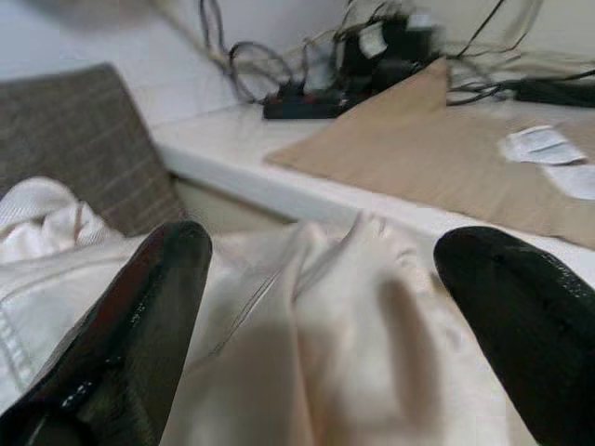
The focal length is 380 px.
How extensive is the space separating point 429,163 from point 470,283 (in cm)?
28.4

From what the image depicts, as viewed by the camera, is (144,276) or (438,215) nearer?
(144,276)

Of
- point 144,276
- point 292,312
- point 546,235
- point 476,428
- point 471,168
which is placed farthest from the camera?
point 471,168

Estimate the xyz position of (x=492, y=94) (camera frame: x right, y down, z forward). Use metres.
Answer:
(0.311, -0.199, 0.600)

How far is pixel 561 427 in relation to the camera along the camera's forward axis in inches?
2.68

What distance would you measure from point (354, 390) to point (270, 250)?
13.3cm

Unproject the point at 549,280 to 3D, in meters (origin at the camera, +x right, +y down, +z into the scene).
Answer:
(0.046, 0.011, 0.068)

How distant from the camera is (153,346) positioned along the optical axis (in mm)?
67

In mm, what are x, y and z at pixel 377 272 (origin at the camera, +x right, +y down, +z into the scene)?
(39, 26, 184)

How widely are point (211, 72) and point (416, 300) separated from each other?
605 millimetres

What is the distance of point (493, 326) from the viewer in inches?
3.33

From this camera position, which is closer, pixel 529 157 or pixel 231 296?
pixel 231 296

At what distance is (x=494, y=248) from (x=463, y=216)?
19.6 cm

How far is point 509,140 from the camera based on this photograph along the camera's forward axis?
403 millimetres

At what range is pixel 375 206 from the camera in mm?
282

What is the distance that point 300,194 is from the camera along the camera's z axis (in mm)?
329

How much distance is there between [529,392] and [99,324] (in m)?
0.082

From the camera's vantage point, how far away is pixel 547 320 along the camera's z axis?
6.7 centimetres

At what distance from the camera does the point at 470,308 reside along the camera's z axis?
9.3cm

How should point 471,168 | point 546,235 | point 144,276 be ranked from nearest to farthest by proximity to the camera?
point 144,276
point 546,235
point 471,168

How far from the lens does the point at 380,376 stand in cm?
13.3
